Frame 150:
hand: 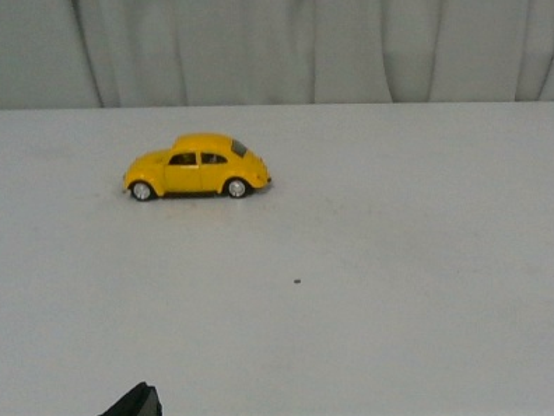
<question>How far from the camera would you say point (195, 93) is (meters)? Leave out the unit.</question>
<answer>0.686</answer>
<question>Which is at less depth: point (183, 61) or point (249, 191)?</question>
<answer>point (249, 191)</answer>
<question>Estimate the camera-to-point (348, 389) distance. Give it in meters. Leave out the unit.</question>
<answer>0.311</answer>
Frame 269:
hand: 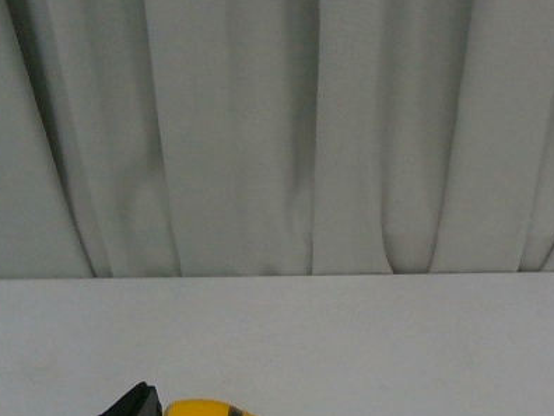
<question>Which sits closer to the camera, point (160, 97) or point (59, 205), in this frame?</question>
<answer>point (160, 97)</answer>
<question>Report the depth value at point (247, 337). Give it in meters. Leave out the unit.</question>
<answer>0.531</answer>
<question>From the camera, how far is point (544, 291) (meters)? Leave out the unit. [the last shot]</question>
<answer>0.574</answer>
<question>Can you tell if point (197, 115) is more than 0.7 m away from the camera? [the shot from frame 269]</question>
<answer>nope</answer>
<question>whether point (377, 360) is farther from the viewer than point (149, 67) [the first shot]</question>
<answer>nope</answer>
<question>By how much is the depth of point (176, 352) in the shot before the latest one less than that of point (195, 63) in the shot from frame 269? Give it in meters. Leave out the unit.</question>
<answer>0.144</answer>
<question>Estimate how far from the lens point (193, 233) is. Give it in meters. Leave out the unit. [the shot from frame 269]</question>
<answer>0.591</answer>
